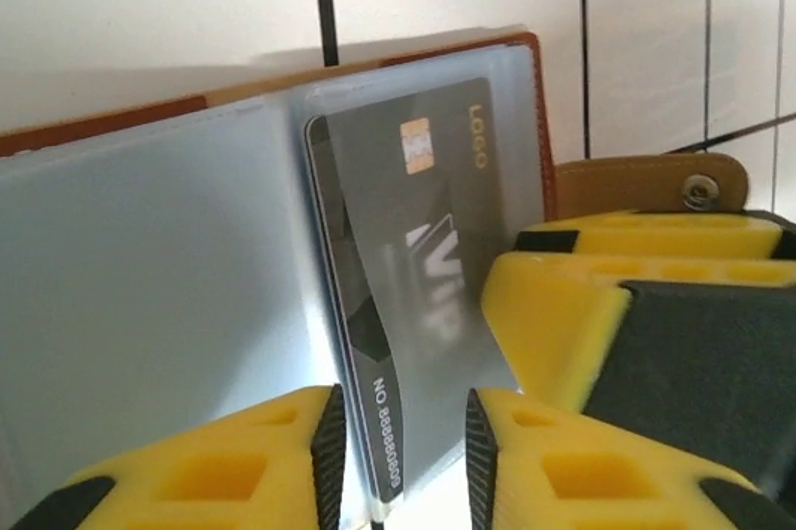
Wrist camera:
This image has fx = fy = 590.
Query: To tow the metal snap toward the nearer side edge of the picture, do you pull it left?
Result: no
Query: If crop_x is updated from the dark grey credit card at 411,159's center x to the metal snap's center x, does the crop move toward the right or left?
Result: right
